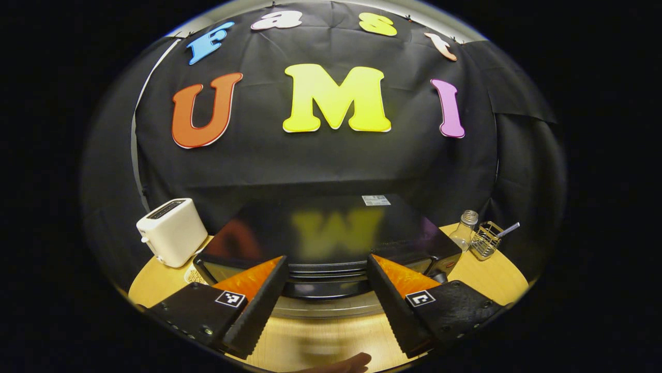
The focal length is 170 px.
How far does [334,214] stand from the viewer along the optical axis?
9.36 inches

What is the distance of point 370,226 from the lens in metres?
0.200

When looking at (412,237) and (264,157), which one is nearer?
(412,237)

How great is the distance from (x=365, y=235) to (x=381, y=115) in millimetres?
437

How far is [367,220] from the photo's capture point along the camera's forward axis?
0.216m

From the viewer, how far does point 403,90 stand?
0.435 metres

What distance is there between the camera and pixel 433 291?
62 millimetres

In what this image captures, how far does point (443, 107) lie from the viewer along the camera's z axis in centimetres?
42.8

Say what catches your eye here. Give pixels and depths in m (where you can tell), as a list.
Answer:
- white toaster (170, 238)
- black electric oven (320, 228): 0.201 m
- small glass bottle (464, 231)
- wire holder (486, 241)

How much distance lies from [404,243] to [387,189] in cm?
36.5

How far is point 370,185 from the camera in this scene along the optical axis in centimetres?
49.3

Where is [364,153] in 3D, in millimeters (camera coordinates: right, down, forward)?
(107, -124, 467)

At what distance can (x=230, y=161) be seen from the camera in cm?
42.4

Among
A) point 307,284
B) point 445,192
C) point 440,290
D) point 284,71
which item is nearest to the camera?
point 440,290

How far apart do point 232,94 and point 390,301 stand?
2.030 ft

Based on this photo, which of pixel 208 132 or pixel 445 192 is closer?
pixel 208 132

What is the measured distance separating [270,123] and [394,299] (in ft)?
1.632

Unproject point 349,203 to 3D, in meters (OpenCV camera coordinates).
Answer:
(0.035, 0.025, 0.273)
